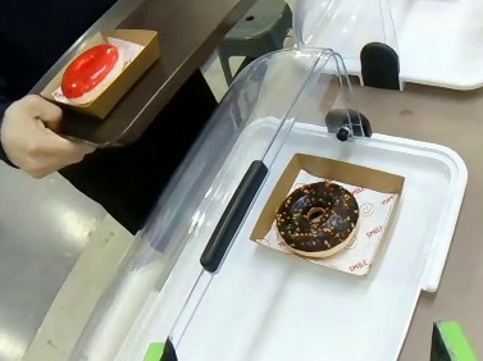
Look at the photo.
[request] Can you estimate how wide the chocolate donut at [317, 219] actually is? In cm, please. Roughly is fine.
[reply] About 9 cm
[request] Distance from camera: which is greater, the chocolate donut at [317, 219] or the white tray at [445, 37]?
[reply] The white tray
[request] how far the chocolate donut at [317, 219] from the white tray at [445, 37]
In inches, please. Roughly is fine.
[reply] About 15 in
